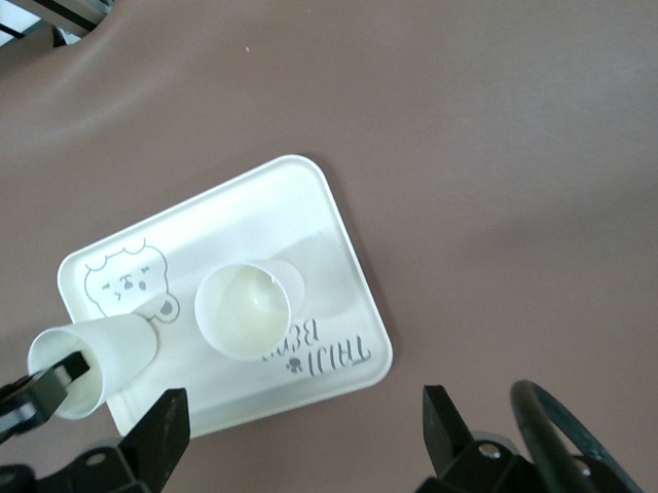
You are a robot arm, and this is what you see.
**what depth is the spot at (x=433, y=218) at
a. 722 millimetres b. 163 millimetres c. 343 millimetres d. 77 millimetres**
c

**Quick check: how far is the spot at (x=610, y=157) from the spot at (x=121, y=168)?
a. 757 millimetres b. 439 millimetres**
b

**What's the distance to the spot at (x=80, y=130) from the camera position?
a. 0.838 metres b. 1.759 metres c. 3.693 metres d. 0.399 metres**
d

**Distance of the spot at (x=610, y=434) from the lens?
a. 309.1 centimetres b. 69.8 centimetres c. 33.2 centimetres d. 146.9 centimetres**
c

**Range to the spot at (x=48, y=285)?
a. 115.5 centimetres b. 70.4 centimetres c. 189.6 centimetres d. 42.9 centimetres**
d

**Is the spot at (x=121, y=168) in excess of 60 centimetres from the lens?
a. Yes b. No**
b

